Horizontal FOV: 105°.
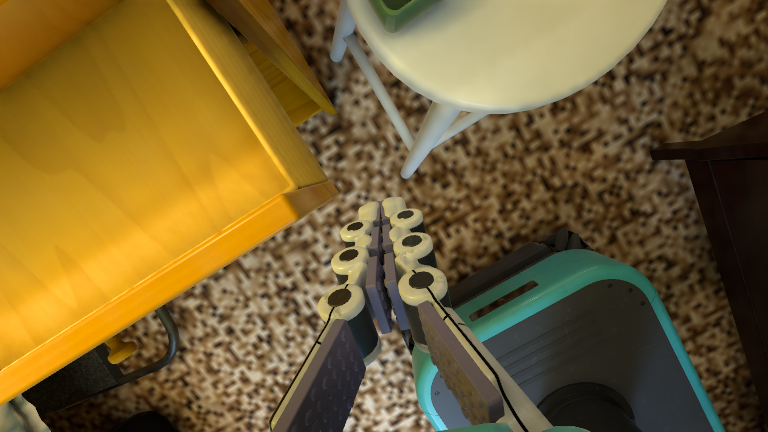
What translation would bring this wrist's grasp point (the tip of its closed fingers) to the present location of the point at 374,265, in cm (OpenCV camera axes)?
(-0.4, 0.9, -4.4)

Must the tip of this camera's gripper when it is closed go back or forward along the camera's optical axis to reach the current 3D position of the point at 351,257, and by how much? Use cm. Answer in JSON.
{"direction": "back", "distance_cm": 3.8}

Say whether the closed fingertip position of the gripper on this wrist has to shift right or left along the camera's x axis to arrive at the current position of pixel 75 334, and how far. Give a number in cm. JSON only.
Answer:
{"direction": "left", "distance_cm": 16.5}

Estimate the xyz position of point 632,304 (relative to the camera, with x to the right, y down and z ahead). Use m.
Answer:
(0.431, 0.153, 0.513)

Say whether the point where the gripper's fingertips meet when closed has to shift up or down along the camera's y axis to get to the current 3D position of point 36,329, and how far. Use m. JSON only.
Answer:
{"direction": "down", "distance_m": 0.106}

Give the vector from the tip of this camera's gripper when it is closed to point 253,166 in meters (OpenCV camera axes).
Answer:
(-0.121, -0.054, 0.122)

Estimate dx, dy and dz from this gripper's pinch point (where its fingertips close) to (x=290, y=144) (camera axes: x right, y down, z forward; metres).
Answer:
(-0.070, -0.061, 0.068)

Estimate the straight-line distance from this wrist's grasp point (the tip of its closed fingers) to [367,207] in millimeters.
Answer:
16

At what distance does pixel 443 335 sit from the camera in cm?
7.1

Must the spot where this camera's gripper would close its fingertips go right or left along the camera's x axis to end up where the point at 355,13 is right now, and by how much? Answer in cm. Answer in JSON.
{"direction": "left", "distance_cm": 2.5}

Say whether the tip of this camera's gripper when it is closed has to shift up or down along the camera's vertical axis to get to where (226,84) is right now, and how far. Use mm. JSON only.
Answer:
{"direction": "up", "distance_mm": 83}

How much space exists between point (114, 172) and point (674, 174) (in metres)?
1.05

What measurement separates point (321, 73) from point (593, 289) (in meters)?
0.69

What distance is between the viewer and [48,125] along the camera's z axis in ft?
0.87

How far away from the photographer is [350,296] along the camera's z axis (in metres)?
0.09

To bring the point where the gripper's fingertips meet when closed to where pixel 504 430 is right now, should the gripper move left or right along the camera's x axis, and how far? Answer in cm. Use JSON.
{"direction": "right", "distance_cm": 1.6}

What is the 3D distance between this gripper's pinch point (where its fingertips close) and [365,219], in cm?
1.4

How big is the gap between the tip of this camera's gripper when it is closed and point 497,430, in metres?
0.11

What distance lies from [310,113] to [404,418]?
83.1 cm

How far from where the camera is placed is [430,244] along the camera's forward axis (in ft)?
0.35
